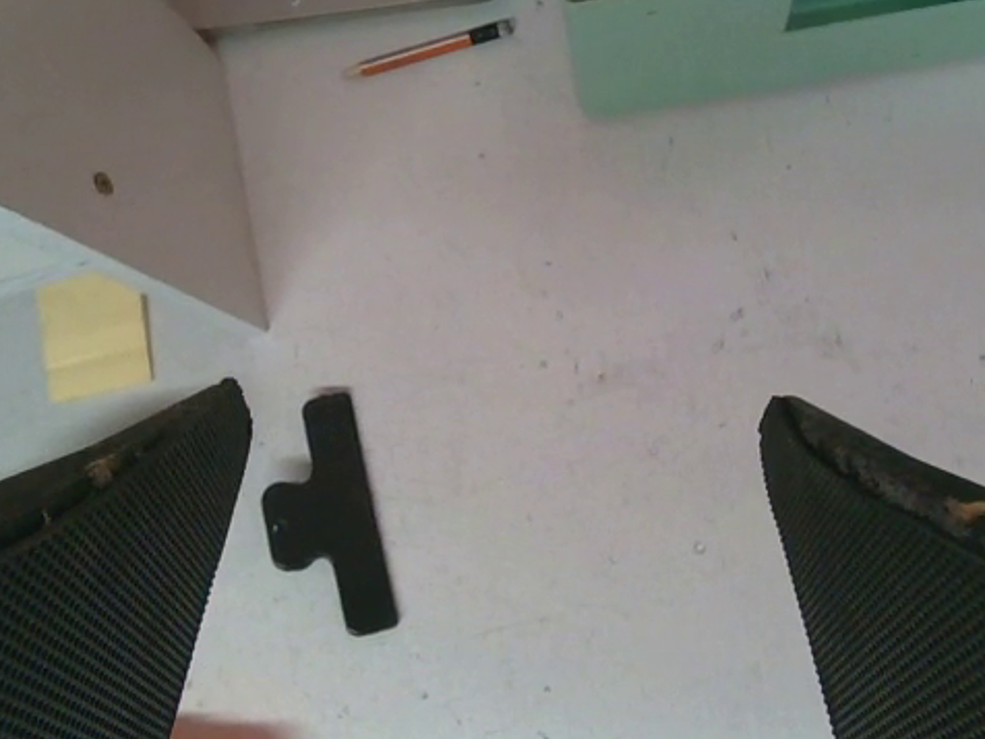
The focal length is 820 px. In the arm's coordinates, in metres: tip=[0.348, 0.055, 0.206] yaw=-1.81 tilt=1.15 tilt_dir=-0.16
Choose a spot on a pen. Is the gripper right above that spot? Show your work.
Pen: pixel (499, 30)
Where the gripper would land: (593, 483)
Offset right in the picture ≈ -0.040 m
Offset up in the picture ≈ 0.211 m
Picture right, in the arm's axes = (cos(yaw), sin(yaw)) = (cos(-1.81), sin(-1.81)) = (-0.237, -0.972)
Picture up, in the arm's axes = (-sin(yaw), cos(yaw)) = (0.972, -0.237)
Move = offset right × picture right + offset up × picture up = -0.040 × (-0.237, -0.972) + 0.211 × (0.972, -0.237) = (0.215, -0.011) m
Target = tip + move = (0.348, 0.055) + (0.215, -0.011) = (0.563, 0.044) m
Length of the move = √(0.215² + (-0.011)²) = 0.215 m
Lined up (within 0.02 m)? 0.215 ≥ 0.02, so no
